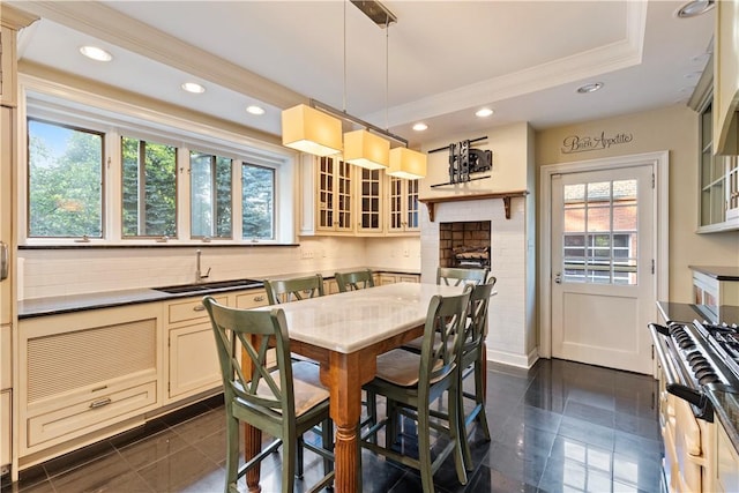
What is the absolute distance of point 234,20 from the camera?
85.5 inches

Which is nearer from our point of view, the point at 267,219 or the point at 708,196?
the point at 708,196

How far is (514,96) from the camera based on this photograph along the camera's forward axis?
115 inches

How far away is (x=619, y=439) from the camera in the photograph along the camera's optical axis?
2.21m

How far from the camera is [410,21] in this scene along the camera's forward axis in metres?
2.21

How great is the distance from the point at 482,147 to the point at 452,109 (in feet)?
2.23

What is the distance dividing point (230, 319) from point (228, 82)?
208 centimetres

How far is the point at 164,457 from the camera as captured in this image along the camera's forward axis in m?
2.06

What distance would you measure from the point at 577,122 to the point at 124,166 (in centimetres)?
428

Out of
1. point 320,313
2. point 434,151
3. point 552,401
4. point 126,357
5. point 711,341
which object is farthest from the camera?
point 434,151

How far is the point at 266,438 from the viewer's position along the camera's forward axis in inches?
90.7

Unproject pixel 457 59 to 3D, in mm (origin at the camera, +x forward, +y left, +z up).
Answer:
(2648, -674, 1428)

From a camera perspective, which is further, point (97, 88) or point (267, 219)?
point (267, 219)

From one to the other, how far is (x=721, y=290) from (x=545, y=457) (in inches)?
59.5

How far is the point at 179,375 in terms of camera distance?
254 cm

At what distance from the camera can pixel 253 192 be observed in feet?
13.2

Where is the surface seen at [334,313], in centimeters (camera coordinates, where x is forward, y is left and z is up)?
(190, 19, -37)

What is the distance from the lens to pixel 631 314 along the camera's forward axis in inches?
132

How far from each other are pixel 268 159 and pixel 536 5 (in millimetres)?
3018

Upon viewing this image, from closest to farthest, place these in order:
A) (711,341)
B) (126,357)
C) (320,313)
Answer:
(711,341), (320,313), (126,357)

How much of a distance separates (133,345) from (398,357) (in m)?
1.76

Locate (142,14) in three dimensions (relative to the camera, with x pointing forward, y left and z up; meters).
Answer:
(2.09, 1.37, 1.40)

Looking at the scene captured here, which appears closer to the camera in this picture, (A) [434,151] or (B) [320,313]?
(B) [320,313]
